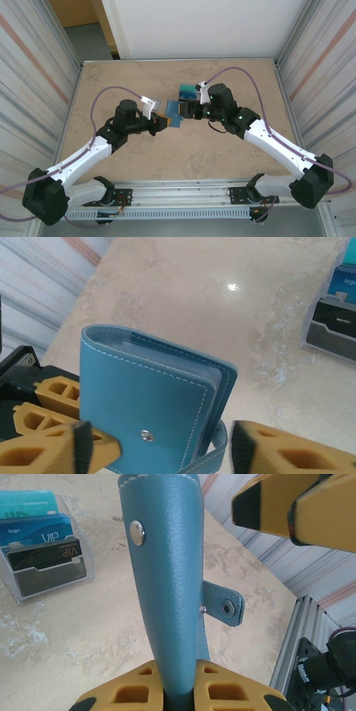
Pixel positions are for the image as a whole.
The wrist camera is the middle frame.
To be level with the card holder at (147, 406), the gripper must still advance 3 centimeters.
